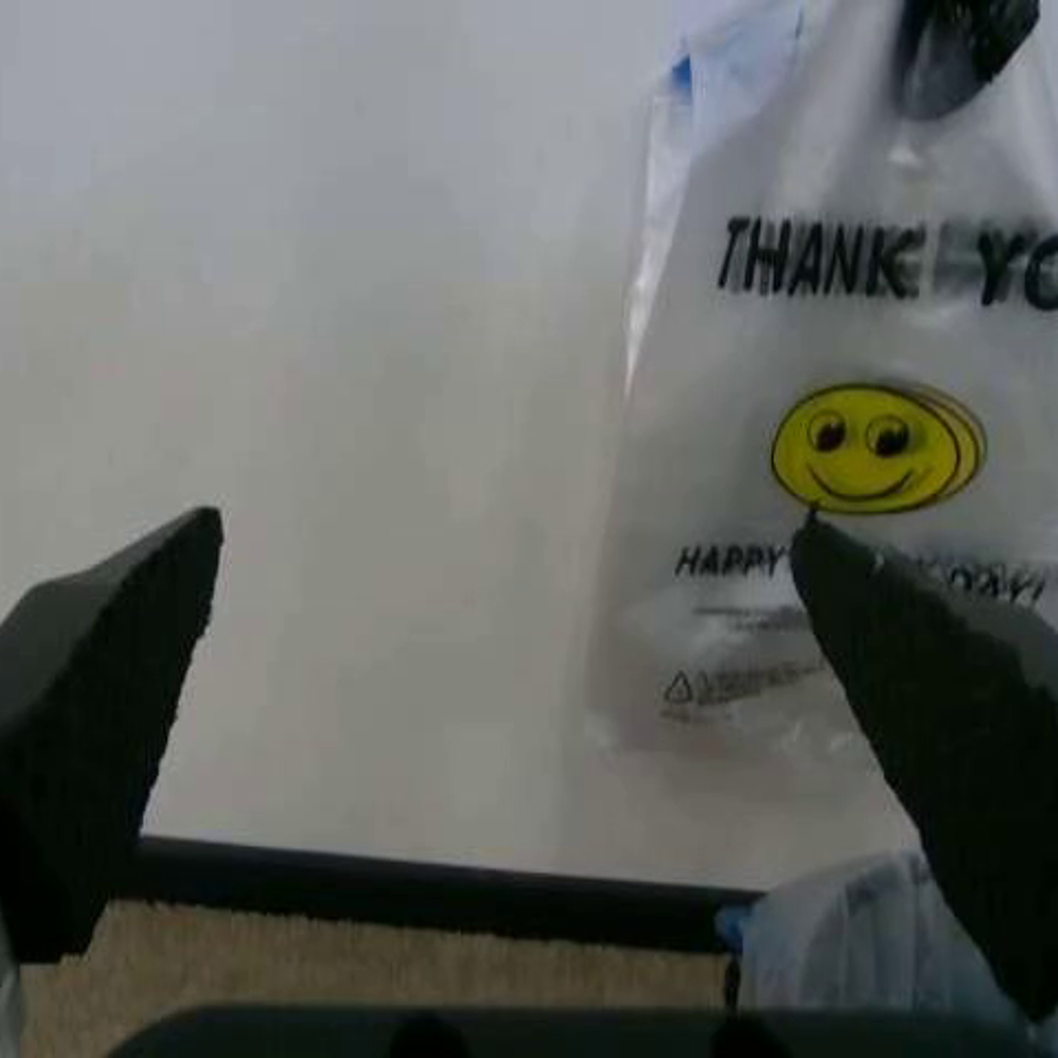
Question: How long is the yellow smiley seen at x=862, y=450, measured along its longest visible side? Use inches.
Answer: 4.7in

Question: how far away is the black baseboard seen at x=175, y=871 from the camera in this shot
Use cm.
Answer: 57.1cm

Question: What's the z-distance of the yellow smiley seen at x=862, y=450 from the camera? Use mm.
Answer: 433mm

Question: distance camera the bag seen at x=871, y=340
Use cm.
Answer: 42.1cm

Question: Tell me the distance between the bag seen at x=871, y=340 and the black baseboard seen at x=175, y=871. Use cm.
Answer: 57.0cm

